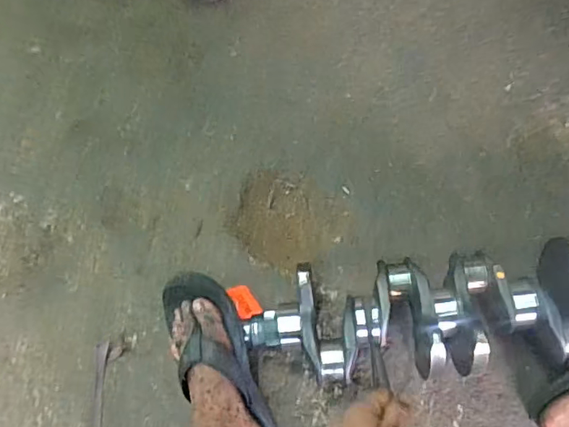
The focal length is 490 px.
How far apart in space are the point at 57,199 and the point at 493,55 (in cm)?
82.9

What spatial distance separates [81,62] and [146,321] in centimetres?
54.6

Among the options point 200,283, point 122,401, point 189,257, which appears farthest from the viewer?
point 189,257

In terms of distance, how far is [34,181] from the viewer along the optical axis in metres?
0.879

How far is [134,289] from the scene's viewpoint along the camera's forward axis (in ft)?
2.552

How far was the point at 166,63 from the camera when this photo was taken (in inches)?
38.16

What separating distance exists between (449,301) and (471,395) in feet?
0.498

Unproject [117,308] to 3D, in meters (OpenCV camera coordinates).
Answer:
(-0.255, 0.145, 0.766)

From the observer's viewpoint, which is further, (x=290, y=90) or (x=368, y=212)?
(x=290, y=90)

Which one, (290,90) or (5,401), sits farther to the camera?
(290,90)

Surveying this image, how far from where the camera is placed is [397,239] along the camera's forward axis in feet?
2.570

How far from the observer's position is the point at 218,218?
823 millimetres

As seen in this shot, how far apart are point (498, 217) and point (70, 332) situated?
69.1cm

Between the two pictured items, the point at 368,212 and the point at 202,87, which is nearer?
the point at 368,212

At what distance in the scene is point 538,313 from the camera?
2.052 feet

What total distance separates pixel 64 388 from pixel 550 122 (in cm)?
90.3

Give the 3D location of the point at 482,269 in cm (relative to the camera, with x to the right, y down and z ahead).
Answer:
(26.2, 7.4, 64.6)

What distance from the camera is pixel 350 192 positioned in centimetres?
82.4

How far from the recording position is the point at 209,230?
81.6 centimetres

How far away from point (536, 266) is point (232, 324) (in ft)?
1.542

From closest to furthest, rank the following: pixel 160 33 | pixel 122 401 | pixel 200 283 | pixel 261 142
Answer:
1. pixel 200 283
2. pixel 122 401
3. pixel 261 142
4. pixel 160 33

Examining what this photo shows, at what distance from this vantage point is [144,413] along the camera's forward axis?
0.706m

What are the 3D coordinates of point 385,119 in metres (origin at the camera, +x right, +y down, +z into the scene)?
(0.179, -0.166, 0.872)
